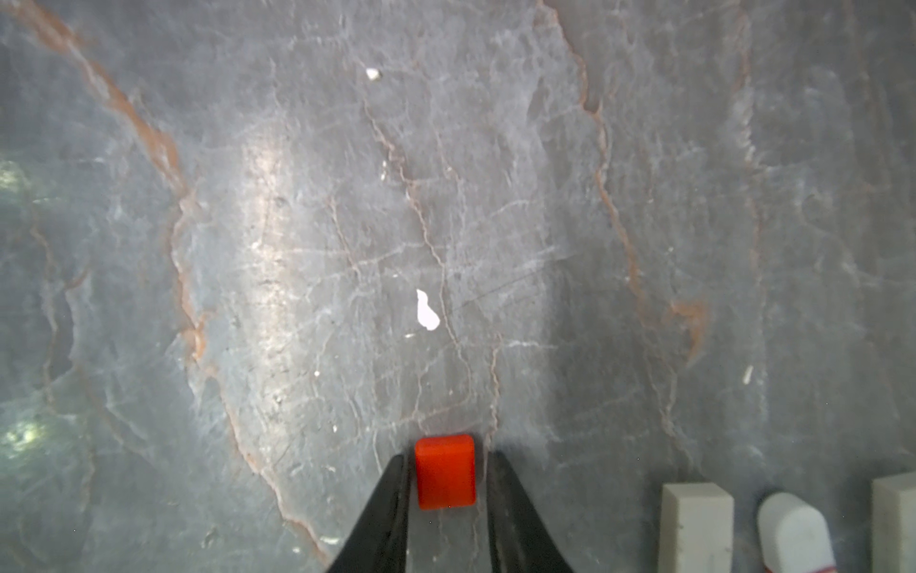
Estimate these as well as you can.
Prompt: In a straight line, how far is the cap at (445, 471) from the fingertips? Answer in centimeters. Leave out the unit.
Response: 0.3

